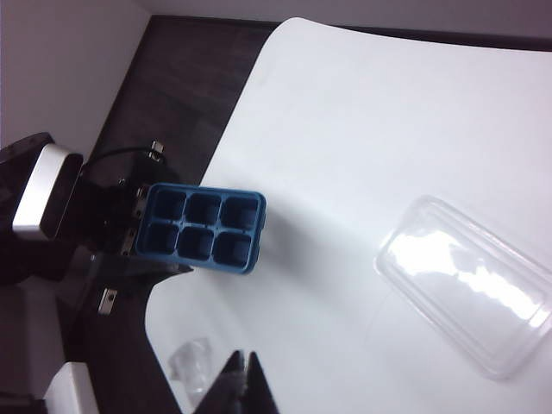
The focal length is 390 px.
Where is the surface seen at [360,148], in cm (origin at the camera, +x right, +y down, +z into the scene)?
(7.3, -5.2, 36.0)

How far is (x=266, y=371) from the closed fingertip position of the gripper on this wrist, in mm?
292

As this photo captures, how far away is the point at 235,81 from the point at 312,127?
1.514 meters

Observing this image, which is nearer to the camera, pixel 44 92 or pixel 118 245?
pixel 118 245

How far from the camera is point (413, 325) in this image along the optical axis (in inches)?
10.89

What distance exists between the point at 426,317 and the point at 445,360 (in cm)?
2.9

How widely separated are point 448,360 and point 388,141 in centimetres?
17.7

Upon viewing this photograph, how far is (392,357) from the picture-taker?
281mm

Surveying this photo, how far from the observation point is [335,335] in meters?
0.321

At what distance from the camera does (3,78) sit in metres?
2.227

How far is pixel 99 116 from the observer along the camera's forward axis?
2745 mm

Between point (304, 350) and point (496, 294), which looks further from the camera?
point (304, 350)

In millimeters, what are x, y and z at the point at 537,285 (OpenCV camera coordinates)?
(150, 46, 230)

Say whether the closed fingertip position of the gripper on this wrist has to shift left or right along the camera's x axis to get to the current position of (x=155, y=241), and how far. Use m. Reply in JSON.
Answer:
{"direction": "left", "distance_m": 0.101}

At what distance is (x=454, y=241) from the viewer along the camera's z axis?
0.896 feet

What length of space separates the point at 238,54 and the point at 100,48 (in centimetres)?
116.9

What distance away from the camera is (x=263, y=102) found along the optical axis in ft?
1.639

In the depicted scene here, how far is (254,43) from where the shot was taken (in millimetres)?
1807

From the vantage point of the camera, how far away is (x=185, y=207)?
333 millimetres

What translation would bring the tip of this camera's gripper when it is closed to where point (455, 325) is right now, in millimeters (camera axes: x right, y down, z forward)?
(123, 41, 160)

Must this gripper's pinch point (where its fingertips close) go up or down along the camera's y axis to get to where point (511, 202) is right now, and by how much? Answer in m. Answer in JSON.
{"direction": "up", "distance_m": 0.039}

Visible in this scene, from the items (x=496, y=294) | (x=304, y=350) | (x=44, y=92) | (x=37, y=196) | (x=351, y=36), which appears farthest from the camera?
(x=44, y=92)

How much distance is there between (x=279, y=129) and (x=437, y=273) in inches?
10.00

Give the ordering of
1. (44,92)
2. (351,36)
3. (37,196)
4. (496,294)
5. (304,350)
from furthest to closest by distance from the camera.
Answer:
1. (44,92)
2. (351,36)
3. (304,350)
4. (37,196)
5. (496,294)

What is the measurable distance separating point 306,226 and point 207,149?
1535mm

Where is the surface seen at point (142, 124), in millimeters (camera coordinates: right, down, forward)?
(-890, -523, 2535)
